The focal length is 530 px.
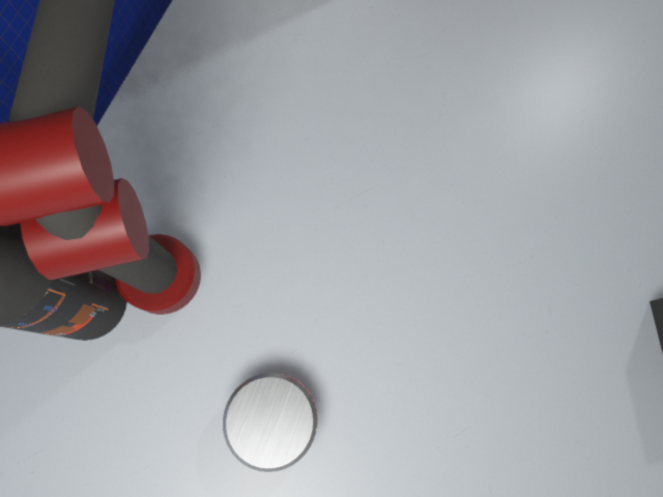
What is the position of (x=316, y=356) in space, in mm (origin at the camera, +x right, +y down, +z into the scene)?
(-15, 106, 521)

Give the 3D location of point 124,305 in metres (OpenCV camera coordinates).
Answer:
(-0.204, 0.057, 0.525)

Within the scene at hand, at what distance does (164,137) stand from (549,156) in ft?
1.373

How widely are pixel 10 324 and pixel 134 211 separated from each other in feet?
0.409

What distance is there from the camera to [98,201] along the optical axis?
1.014 ft

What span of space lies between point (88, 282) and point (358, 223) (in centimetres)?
26.3

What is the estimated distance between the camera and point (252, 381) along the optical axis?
48.0cm

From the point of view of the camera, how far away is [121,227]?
34.0 cm

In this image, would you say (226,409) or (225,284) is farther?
(225,284)

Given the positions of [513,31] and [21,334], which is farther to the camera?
[513,31]

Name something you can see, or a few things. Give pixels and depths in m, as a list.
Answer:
- can [269,421]: 0.472 m

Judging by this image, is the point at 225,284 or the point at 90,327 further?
the point at 225,284

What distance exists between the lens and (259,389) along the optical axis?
18.84 inches

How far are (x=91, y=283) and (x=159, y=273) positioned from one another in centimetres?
5.5

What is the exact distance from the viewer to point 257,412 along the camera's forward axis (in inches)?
18.66

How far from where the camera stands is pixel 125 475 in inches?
19.37

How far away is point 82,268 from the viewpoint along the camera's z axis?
0.354m

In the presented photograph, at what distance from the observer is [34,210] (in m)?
0.302
